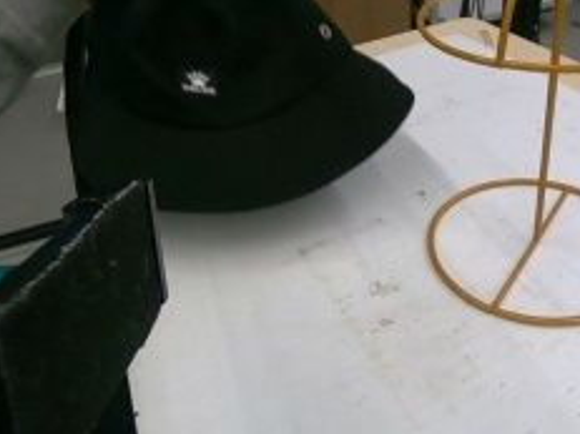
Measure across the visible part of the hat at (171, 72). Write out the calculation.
Physical size ≈ 22.4 cm
Edge pixels: (93, 0), (303, 194)
Size in pixels = √((303 - 93)² + (194 - 0)²) = 286 px
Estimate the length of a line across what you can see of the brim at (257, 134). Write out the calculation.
Physical size ≈ 26.8 cm
Edge pixels: (73, 153), (403, 119)
Size in pixels = √((403 - 73)² + (153 - 119)²) = 332 px
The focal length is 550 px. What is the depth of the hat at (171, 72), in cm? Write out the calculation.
Depth = focal length × physical size / size in pixels = 550 × 22.4 / 286 = 43.1 cm
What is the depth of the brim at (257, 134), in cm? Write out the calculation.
Depth = focal length × physical size / size in pixels = 550 × 26.8 / 332 = 44.4 cm
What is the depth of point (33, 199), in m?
1.99
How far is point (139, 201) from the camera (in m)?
0.08
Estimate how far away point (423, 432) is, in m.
0.30
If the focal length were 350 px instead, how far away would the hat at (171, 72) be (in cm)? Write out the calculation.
Depth = focal length × physical size / size in pixels = 350 × 22.4 / 286 = 27.4 cm
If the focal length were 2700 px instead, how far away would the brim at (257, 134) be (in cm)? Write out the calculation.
Depth = focal length × physical size / size in pixels = 2700 × 26.8 / 332 = 218.0 cm
